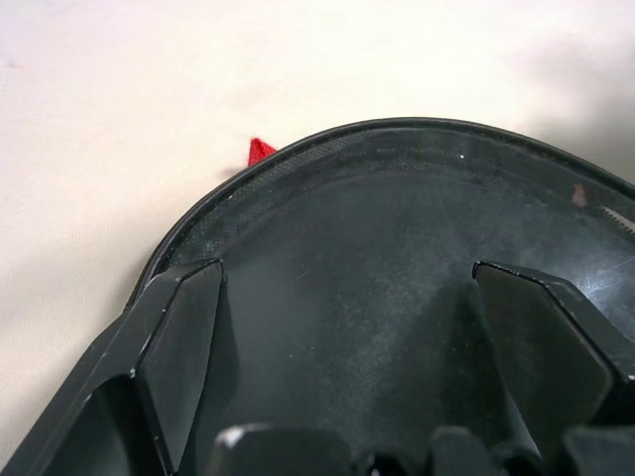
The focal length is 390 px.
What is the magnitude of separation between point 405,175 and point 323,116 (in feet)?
0.20

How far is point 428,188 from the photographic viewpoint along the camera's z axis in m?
0.13

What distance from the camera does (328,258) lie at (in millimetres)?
115

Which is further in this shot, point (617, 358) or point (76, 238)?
point (76, 238)

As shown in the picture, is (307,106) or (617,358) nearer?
(617,358)

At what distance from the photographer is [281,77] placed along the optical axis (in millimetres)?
195

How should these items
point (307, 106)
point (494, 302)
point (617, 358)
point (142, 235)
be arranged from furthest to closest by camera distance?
point (307, 106), point (142, 235), point (494, 302), point (617, 358)

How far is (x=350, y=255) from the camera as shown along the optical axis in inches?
4.57

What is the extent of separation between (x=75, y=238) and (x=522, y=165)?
5.99 inches

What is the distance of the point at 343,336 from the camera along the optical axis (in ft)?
0.33

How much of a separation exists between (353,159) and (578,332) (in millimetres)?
88

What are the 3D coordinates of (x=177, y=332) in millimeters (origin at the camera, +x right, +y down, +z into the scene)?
(-25, 16, 69)

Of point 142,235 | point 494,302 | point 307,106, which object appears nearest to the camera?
point 494,302

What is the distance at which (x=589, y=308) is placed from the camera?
0.07 m

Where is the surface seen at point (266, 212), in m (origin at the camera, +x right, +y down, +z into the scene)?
(-0.016, -0.008, 0.123)

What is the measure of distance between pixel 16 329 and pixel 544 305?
0.13 meters

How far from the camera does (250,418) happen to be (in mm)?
89

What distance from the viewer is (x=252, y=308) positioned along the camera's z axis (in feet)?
0.34

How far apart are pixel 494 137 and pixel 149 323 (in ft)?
0.41

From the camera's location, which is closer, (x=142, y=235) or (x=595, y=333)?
(x=595, y=333)

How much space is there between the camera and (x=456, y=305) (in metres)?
0.11

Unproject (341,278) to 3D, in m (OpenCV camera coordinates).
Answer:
(0.007, 0.011, 0.111)

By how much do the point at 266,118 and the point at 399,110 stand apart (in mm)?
63
